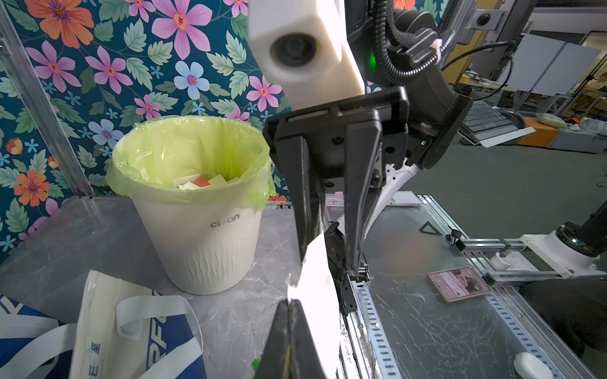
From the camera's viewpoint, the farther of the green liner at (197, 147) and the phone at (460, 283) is the phone.
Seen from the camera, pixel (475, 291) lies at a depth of 595 mm.
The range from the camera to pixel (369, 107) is 144 mm.
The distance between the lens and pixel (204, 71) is 550 mm.
